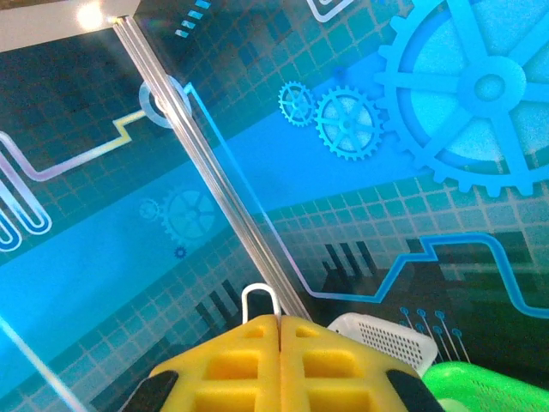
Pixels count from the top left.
Depth comparison of the point at (151, 149) and the point at (456, 45): the farther is the point at (151, 149).
Relative to the camera, the point at (153, 361) sits at a depth of 71 cm.
The range from the camera to the point at (367, 269) is 69 cm.
Looking through the camera, the point at (83, 294) is about 65 cm away.
The 3D distance between the point at (367, 269) and the point at (151, 149) comes to 55 cm.
Seen from the camera, the point at (494, 97) lies at a depth of 39 cm.
distance from the point at (83, 294) to the point at (153, 361) is roughly 20 cm
